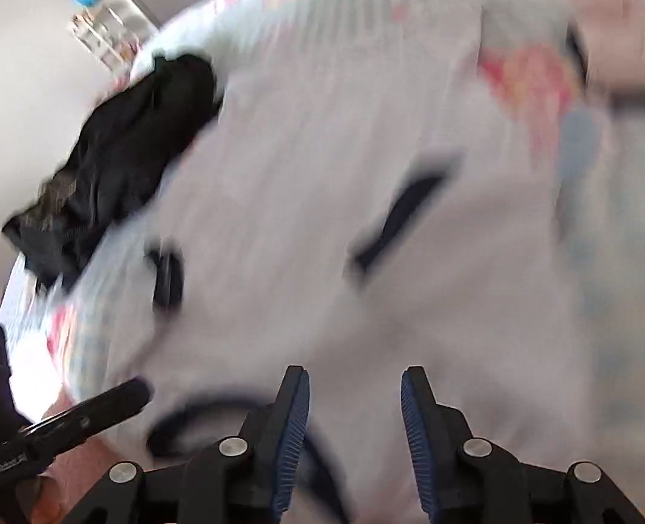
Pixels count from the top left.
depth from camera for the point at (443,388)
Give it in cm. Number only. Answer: 16.1
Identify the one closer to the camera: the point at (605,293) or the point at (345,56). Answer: point at (605,293)
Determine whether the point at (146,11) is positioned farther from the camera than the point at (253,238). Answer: Yes.
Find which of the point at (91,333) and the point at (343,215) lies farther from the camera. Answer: point at (91,333)
